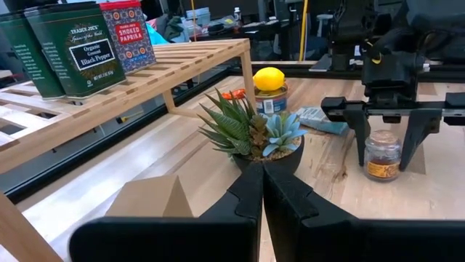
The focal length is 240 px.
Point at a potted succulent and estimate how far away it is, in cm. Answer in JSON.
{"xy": [260, 138], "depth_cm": 27.8}
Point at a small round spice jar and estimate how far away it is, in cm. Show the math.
Location: (383, 146)
Opposite edges: (383, 130), (383, 180)
Apparent size = 180 - 130 = 50 px
Physical size ~ 6.5 cm
Depth = focal length * physical size / apparent size = 240 * 6.5 / 50 = 31.2 cm
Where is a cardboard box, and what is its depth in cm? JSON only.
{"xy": [150, 196], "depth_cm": 19.1}
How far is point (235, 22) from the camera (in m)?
2.331
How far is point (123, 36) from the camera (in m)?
0.294
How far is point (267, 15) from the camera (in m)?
2.127
